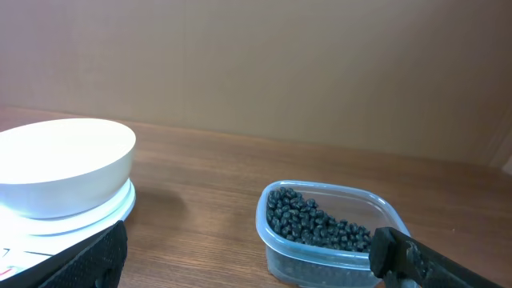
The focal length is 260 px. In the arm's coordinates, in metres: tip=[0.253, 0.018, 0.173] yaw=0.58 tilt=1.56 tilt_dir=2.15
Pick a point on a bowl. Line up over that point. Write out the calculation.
Bowl: at (66, 156)
Where the gripper would land: below the picture
Gap right in the picture ≈ -0.261 m
Gap up in the picture ≈ 0.253 m
Picture right, in the arm's axes = (cos(yaw), sin(yaw)) = (cos(0.58), sin(0.58)) = (0.836, 0.548)
Picture up, in the arm's axes = (-sin(yaw), cos(yaw)) = (-0.548, 0.836)
Move = gap right × picture right + gap up × picture up = -0.261 × (0.836, 0.548) + 0.253 × (-0.548, 0.836) = (-0.357, 0.068) m
Goal = tip + move = (0.253, 0.018) + (-0.357, 0.068) = (-0.104, 0.086) m
Distance to move = √((-0.357)² + 0.068²) = 0.363 m
Lined up before the move (within 0.02 m)? 0.363 ≥ 0.02, so no
